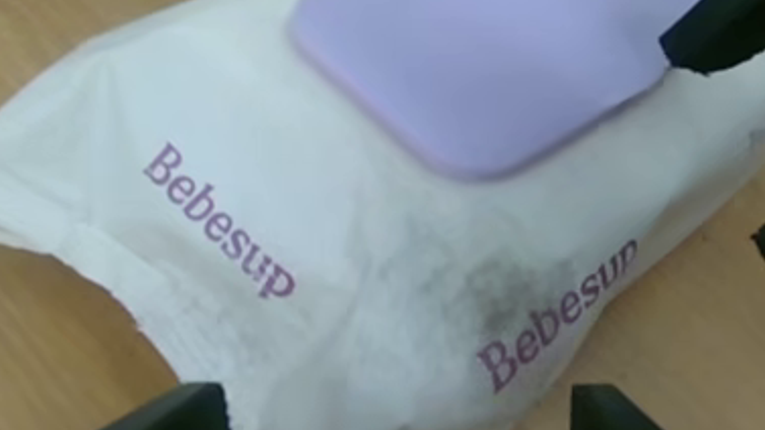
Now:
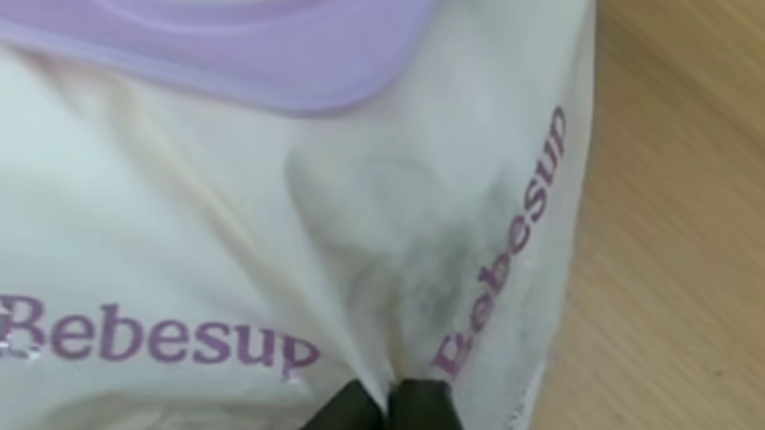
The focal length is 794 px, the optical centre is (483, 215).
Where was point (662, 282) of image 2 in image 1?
hidden
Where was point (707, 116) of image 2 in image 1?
hidden
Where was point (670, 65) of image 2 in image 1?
hidden
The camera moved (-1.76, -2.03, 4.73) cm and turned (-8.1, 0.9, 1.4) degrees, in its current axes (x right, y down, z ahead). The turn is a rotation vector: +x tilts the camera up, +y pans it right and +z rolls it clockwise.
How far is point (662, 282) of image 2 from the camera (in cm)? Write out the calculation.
Same point in image 1: hidden, so can't triangulate
Depth by eye: about 19.4 cm
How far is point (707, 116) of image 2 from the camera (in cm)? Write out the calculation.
Same point in image 1: hidden, so can't triangulate
Depth by eye: about 22.6 cm
